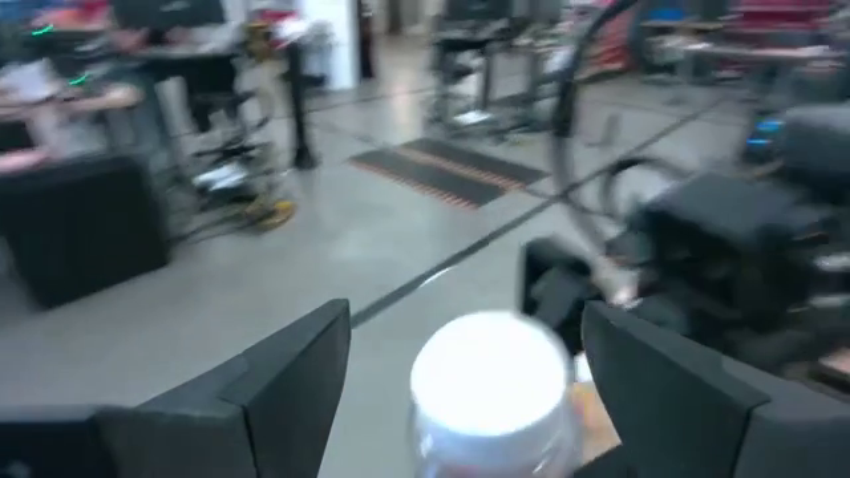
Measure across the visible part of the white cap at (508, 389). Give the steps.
Real span ≈ 4.8 cm
Endpoints: (412, 389), (567, 389)
Span in pixels = 567 - 412 = 155 px
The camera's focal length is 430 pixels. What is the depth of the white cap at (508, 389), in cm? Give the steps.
Depth = focal length · real span / span in pixels = 430 · 4.8 / 155 = 13.3 cm
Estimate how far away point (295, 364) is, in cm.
7.3
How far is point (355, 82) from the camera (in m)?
5.814
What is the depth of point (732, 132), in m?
4.314
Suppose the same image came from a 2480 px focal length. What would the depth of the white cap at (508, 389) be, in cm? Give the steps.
Depth = focal length · real span / span in pixels = 2480 · 4.8 / 155 = 76.8 cm
